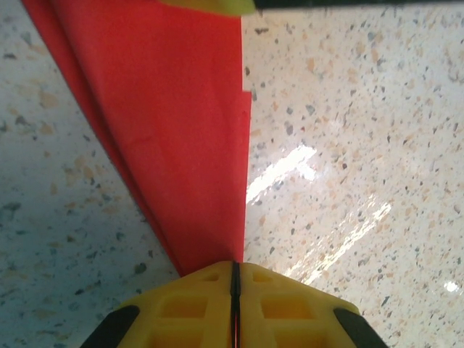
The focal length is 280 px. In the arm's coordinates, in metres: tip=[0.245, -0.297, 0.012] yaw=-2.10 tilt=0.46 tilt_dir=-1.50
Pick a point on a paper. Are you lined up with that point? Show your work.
Paper: at (174, 130)
Spot straight below the gripper: (232, 273)
Offset right in the picture ≈ -0.017 m
Offset up in the picture ≈ 0.048 m
Picture right, in the arm's axes = (cos(yaw), sin(yaw)) = (cos(-2.10), sin(-2.10)) = (-0.505, -0.863)
Picture up, in the arm's axes = (-sin(yaw), cos(yaw)) = (0.863, -0.505)
Move = offset right × picture right + offset up × picture up = -0.017 × (-0.505, -0.863) + 0.048 × (0.863, -0.505) = (0.050, -0.010) m
New position = tip + move = (0.245, -0.297) + (0.050, -0.010) = (0.295, -0.307) m
Distance to move = √(0.050² + (-0.010)²) = 0.051 m
Lined up (within 0.02 m)? 0.051 ≥ 0.02, so no
